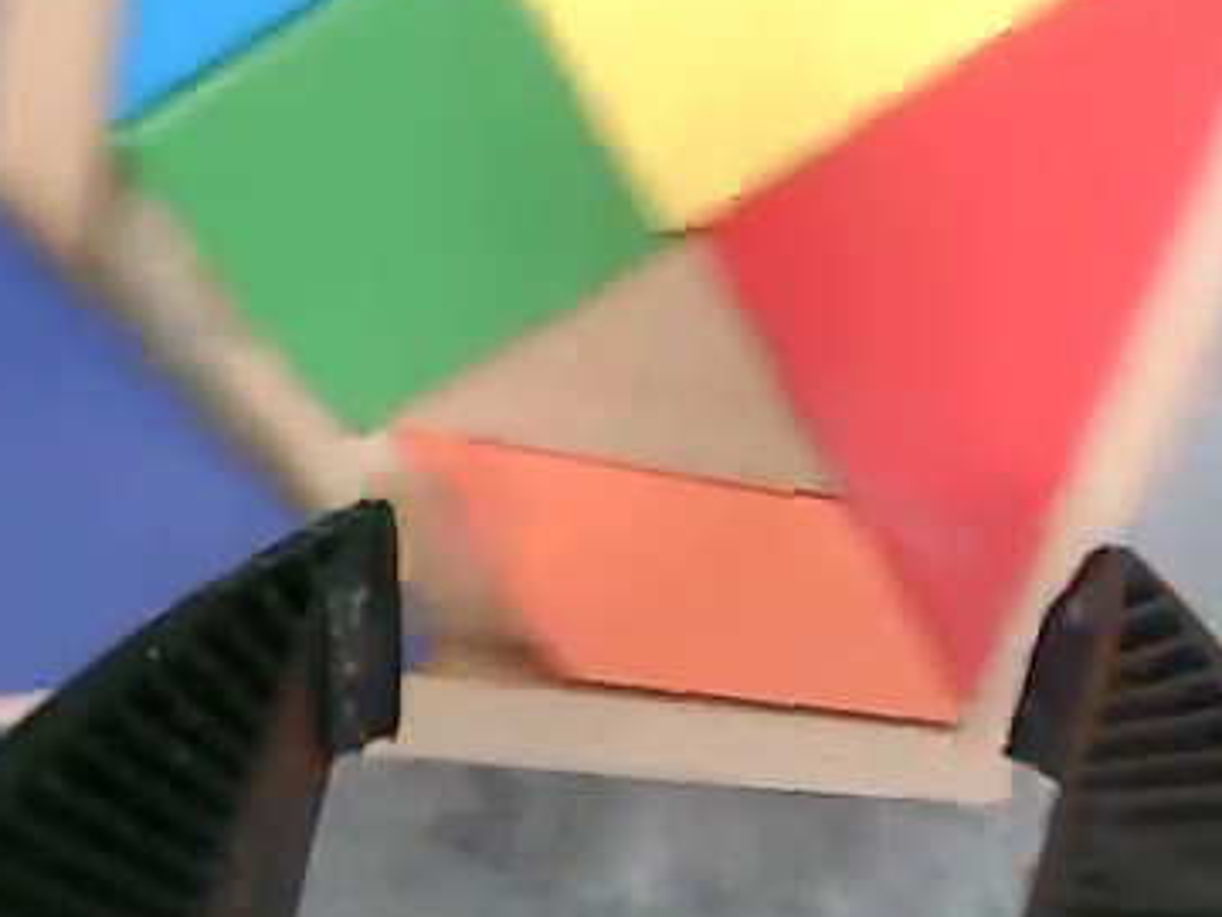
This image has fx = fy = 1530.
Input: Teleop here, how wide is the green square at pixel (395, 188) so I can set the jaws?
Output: Roughly 0.034 m
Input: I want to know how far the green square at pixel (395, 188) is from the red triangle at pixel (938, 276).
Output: Roughly 0.055 m
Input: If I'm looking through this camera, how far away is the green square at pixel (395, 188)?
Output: Roughly 0.133 m
